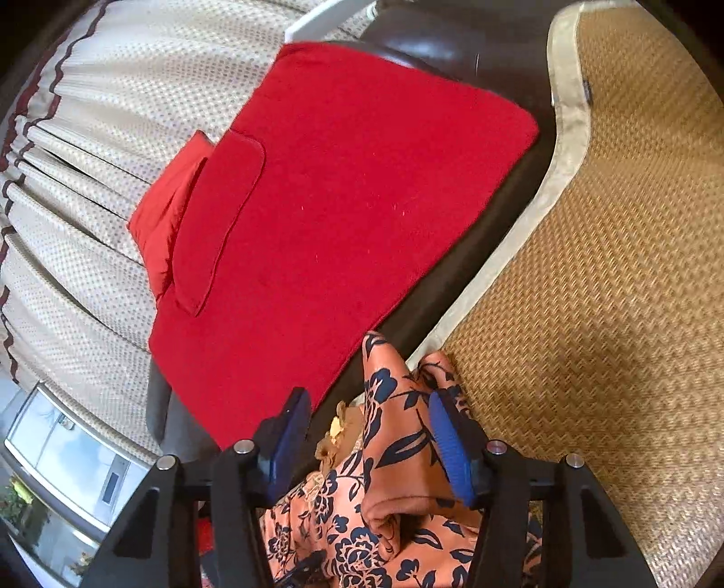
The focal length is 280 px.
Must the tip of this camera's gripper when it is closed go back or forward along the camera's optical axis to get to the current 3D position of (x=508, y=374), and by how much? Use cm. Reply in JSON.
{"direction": "forward", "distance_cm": 8.6}

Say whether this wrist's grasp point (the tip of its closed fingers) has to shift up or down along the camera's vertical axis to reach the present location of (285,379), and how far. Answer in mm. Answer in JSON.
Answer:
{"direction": "down", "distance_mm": 80}

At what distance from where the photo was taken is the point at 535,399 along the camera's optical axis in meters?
0.181

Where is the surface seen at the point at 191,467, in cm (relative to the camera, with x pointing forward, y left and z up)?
(6.7, 5.5, -4.8)

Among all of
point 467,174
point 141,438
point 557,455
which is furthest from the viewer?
point 141,438

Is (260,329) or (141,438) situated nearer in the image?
(260,329)

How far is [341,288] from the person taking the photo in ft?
1.351

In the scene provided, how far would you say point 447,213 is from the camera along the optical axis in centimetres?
34.2

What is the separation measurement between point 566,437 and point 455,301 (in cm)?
23.7

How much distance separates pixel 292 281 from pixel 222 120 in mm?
608

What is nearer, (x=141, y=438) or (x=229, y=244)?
(x=229, y=244)

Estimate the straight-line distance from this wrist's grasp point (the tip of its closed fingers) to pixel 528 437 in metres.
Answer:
0.145

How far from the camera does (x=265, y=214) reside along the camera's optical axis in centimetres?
44.3

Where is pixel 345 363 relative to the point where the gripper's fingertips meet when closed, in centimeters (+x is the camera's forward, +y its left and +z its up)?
(30.0, 3.1, -3.8)

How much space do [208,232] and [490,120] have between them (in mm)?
551

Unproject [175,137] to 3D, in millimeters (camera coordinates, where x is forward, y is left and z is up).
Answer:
(586, 590, 554)

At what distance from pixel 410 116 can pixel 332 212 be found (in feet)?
0.651

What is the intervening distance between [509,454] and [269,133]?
1.868 ft

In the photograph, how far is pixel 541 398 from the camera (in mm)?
177

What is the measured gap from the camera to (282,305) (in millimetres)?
457

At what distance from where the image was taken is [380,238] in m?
0.379

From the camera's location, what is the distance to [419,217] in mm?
356

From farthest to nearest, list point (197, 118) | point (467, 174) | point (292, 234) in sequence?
point (197, 118)
point (292, 234)
point (467, 174)

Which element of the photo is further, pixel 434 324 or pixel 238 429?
pixel 238 429

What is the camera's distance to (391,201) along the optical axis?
36.7cm

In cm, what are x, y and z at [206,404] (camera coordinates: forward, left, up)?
(58.1, 38.7, -22.0)

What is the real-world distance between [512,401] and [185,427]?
844 millimetres
